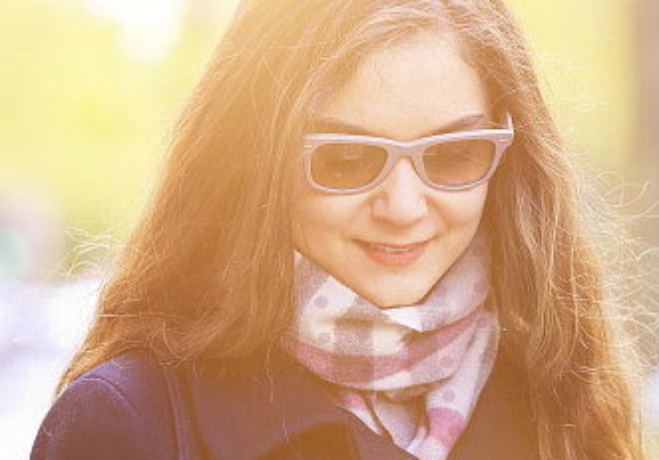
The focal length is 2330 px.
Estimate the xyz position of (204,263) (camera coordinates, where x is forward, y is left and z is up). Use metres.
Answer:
(2.31, 0.12, -0.03)

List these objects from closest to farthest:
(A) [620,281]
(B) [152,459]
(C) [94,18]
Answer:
(B) [152,459], (A) [620,281], (C) [94,18]

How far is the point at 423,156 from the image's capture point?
2.24m

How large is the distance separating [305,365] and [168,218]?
0.20 meters

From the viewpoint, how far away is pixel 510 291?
2.39 meters

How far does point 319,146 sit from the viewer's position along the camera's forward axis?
2.22 meters

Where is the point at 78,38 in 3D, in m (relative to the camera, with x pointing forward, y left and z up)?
(33.31, 3.56, 2.71)

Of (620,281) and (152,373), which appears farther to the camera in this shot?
(620,281)

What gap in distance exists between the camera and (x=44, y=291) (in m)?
4.85

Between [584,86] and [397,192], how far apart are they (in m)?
0.58

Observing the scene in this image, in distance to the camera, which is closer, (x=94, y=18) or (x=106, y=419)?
(x=106, y=419)

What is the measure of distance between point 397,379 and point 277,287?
0.15 metres

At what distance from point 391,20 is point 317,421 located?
0.39 meters

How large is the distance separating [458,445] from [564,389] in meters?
0.16

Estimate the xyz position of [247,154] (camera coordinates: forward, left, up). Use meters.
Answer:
(2.29, 0.08, 0.07)

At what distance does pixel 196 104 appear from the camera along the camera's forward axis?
2.33m

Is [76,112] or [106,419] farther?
[76,112]

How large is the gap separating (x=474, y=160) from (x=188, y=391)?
0.37 metres

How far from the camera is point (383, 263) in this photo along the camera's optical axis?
7.41 feet

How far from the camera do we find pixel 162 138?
2496 millimetres

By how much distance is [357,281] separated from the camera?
225 centimetres

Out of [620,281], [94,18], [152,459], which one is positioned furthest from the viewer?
[94,18]

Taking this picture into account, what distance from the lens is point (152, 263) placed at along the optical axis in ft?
7.55
